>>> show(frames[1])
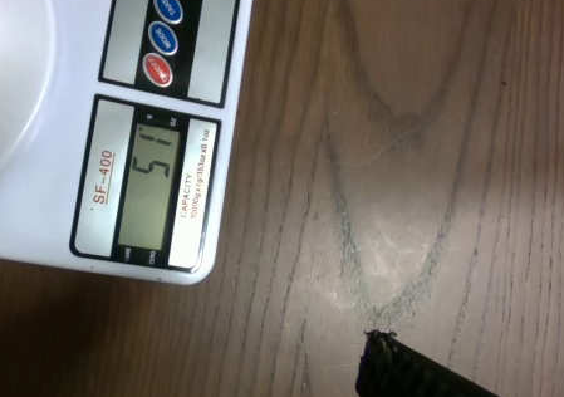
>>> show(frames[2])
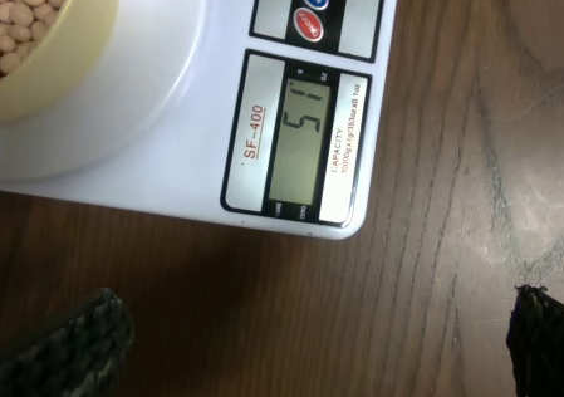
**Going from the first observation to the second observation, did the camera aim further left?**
yes

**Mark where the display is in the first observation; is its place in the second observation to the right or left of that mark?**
right

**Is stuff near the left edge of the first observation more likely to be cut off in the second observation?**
no

